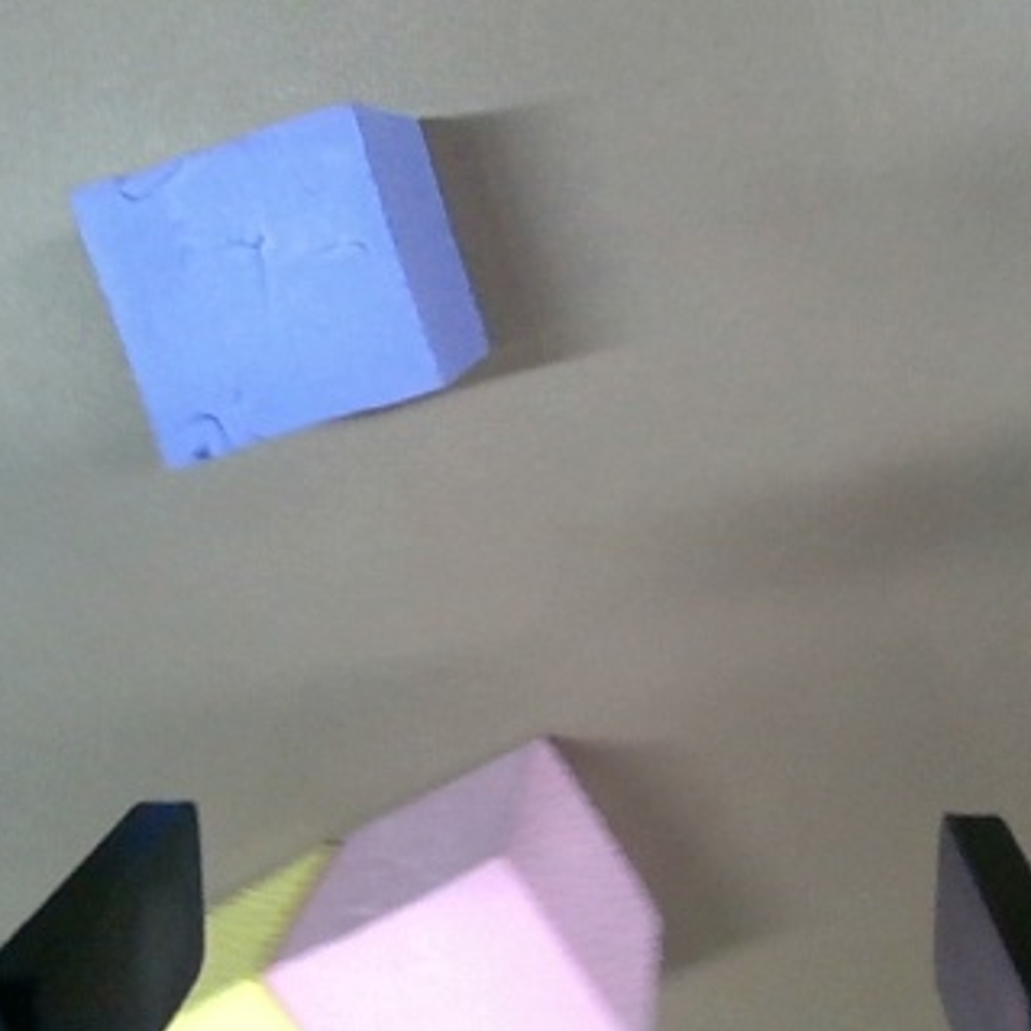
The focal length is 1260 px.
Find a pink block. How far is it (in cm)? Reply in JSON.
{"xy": [470, 958], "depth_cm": 27.3}
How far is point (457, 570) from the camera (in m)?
0.321
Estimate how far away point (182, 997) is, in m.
0.143
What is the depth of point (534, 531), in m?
0.318
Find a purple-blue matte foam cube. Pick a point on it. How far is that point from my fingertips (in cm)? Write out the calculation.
Where the fingertips would meet: pixel (571, 878), depth ≈ 16.4 cm
Purple-blue matte foam cube: pixel (286, 276), depth ≈ 25.0 cm
Forward = object depth - fingertip depth = 25.0 - 16.4 = 8.6 cm
Right of the fingertips ≈ -6.2 cm
Down from the fingertips ≈ -8.8 cm
Total distance = √(forward² + right² + down²) = √(8.6² + (-6.2)² + (-8.8)²) = 13.8 cm
